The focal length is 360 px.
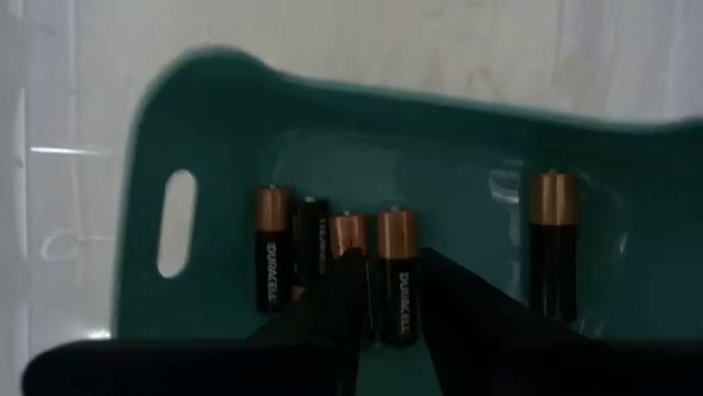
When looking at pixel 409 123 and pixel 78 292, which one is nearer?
pixel 409 123

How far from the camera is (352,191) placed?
0.14 m

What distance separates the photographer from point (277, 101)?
0.401 ft

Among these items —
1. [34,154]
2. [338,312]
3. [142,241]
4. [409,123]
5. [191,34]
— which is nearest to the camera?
[338,312]

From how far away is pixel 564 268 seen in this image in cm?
11.6

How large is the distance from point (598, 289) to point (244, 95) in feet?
0.45

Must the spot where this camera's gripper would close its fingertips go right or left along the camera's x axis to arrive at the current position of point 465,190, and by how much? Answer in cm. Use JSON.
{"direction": "right", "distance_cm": 3.1}

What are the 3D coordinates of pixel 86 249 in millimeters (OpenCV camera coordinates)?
(-134, 24, 176)

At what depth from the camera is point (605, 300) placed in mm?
123

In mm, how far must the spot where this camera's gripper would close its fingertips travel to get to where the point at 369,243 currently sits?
24

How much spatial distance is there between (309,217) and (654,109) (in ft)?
0.41

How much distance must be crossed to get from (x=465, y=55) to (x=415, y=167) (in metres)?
0.04

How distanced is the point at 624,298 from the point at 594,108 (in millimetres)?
66

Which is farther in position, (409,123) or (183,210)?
(183,210)

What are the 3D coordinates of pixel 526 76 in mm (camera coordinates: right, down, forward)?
(62, -45, 127)

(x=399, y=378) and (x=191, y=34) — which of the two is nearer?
(x=399, y=378)

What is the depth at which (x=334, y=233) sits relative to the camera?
13.0 cm

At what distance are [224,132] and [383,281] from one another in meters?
0.08

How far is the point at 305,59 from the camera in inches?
5.67

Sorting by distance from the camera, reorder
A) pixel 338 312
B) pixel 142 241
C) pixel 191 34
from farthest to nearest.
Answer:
1. pixel 191 34
2. pixel 142 241
3. pixel 338 312

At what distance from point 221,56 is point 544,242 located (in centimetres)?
11.3

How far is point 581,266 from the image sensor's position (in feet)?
0.41

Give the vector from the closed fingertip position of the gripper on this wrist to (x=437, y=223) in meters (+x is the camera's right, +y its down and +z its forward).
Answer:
(0.022, -0.010, 0.026)

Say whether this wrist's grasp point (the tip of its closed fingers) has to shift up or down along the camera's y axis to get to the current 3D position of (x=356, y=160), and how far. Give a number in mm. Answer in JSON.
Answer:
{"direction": "up", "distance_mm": 35}

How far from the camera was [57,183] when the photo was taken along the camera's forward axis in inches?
6.95

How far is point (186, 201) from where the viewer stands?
6.36 inches

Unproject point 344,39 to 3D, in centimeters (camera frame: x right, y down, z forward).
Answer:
(-0.4, -6.4, 14.0)
